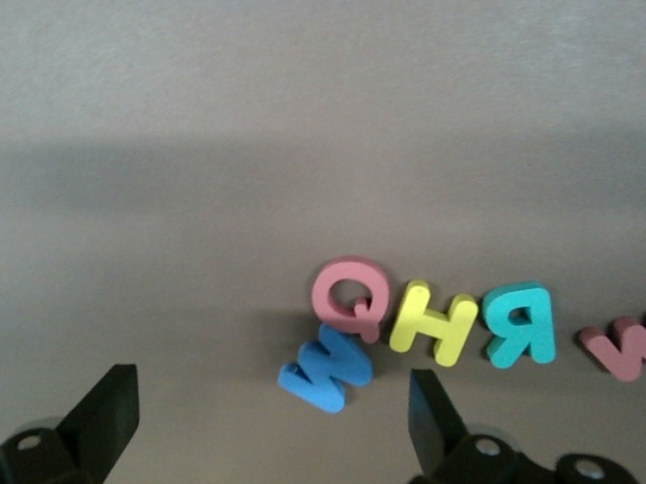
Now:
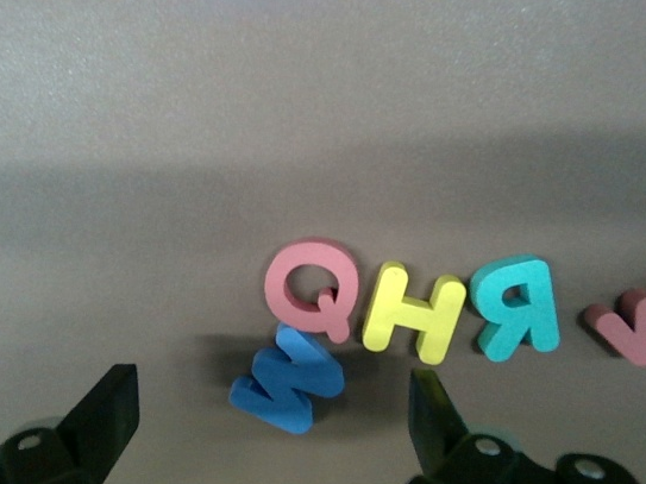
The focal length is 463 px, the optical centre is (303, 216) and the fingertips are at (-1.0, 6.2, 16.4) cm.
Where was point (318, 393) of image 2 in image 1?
[351, 382]
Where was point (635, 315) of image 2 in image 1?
[623, 339]
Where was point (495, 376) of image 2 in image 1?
[499, 380]
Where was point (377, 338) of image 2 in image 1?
[401, 341]
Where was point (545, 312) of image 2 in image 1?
[544, 331]
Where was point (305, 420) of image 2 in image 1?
[338, 402]
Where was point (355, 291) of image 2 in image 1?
[385, 302]
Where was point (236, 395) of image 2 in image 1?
[283, 378]
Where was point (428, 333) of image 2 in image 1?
[444, 341]
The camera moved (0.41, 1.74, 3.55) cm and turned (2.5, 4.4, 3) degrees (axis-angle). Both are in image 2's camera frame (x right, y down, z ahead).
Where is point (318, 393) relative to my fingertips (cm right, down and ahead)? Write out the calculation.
Same point in image 1: (351, 382)
Lens distortion: small
Without the rotation = (351, 382) rotated by (-2.5, -4.4, -3) degrees = (325, 402)
Shift in y = 402 - 393 = 9 px, too small to triangulate
Depth ≈ 16.6 cm
Right of the camera = (x - centre x) * depth / focal length = (318 - 303) * 16.6 / 463 = 0.5 cm
Down from the camera = (y - centre y) * depth / focal length = (393 - 216) * 16.6 / 463 = 6.3 cm
From the fingertips = (right, down, depth) - fingertips = (0.5, 6.3, 16.6) - (-1.0, 6.2, 16.4) = (1.5, 0.1, 0.2) cm
If I closed now, would that point be between the fingertips? yes
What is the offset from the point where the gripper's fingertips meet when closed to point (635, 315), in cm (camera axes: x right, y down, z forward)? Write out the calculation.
Same point in image 1: (623, 339)
Lens distortion: small
Without the rotation = (623, 339) rotated by (-2.5, -4.4, -3) degrees = (582, 339)
Shift in x = 582 - 635 = -53 px
Pixels from centre = 582 - 303 = 279 px
Depth = (focal length * move right - pixels from centre * move ahead) / shift = (463 * 0.41 - 279 * 3.55) / (-53) = (189.83 - 990.45) / (-53) = -800.62 / (-53) = 15.1 cm
Right of the camera ≈ 11.0 cm
Down from the camera ≈ 3.3 cm
From the fingertips = (right, down, depth) - fingertips = (11.0, 3.3, 15.1) - (-1.0, 6.2, 16.4) = (12.0, -2.9, -1.3) cm
If I closed now, would that point be between the fingertips? no
